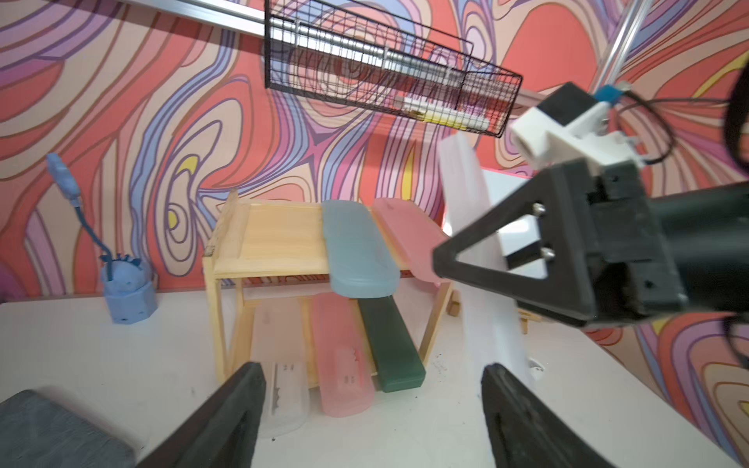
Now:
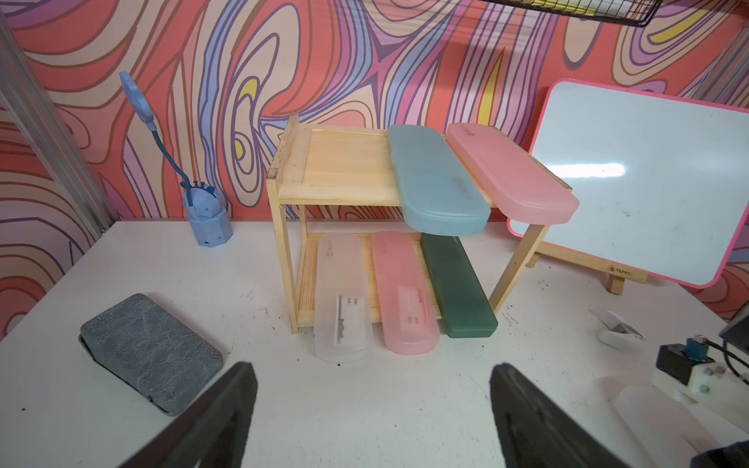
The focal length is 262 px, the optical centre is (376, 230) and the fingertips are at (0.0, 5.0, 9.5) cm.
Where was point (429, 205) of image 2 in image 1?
[352, 273]
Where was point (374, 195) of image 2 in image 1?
[306, 265]
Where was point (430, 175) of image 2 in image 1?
[354, 247]
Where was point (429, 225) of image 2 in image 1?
[352, 290]
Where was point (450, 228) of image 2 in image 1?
[370, 292]
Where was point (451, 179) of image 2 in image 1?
[371, 250]
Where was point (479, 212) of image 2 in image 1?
[393, 278]
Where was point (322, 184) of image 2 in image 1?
[258, 257]
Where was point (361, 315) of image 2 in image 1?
[298, 381]
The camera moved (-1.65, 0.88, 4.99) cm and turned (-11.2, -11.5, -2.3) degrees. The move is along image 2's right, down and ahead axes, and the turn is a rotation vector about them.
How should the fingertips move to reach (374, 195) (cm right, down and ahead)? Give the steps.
Match in image 1: (306, 265)
Lens distortion: small, but non-square pixels can throw off triangulation
Depth by eye ≈ 25.8 cm
Right of the camera ≈ -0.2 cm
Down from the camera ≈ -3.2 cm
From the fingertips = (right, down, depth) - fingertips = (-0.2, -3.2, 25.8) - (0.0, 5.0, 9.5) = (-0.2, -8.2, 16.3) cm
Between the fingers? no
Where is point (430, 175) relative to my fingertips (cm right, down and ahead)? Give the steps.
Match in image 1: (354, 247)
Lens distortion: small
Corrected for the turn = (354, 247) rotated by (11.2, 11.5, 2.3) degrees = (407, 196)
Parallax in x = 407 - 430 = -23 px
Pixels from centre = 407 - 376 = 31 px
Depth = (focal length × move right - pixels from centre × move ahead) / parallax = (262 × (-1.65) - 31 × 4.99) / (-23) = (-432.3 - 154.69) / (-23) = -586.99 / (-23) = 25.5 cm
Right of the camera ≈ 5.3 cm
Down from the camera ≈ -5.0 cm
From the fingertips = (right, down, depth) - fingertips = (5.3, -5.0, 25.5) - (0.0, 5.0, 9.5) = (5.3, -10.0, 16.0) cm
Between the fingers? no
